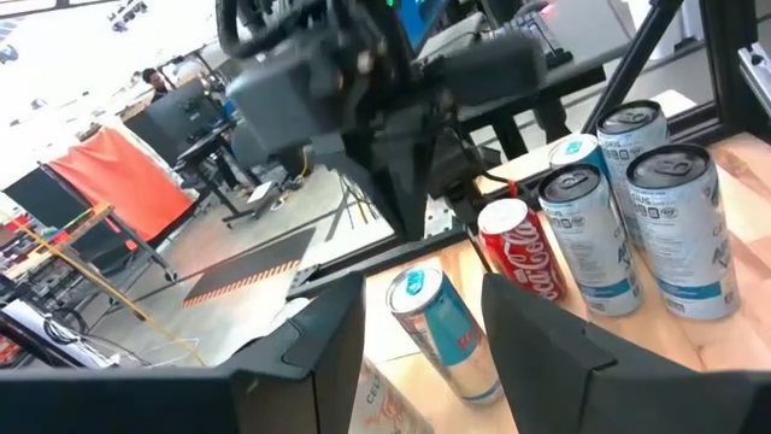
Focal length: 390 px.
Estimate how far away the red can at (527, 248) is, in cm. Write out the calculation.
True size ~ 5.6 cm
Edge pixels: (496, 262), (547, 241)
Size in the image = sqrt((547 - 496)**2 + (262 - 241)**2) = 55 px
Distance = focal length * true size / size in the image = 390 * 5.6 / 55 = 39.7 cm
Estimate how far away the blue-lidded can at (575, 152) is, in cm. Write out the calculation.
True size ~ 5.2 cm
Edge pixels: (552, 149), (602, 156)
Size in the image = sqrt((602 - 552)**2 + (156 - 149)**2) = 50 px
Distance = focal length * true size / size in the image = 390 * 5.2 / 50 = 40.6 cm
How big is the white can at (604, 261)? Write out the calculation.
True size ~ 15.8 cm
Edge pixels: (562, 168), (628, 313)
Size in the image = sqrt((628 - 562)**2 + (313 - 168)**2) = 159 px
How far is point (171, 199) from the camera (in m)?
5.204
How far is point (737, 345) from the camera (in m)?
0.316
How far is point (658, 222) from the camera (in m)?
0.295
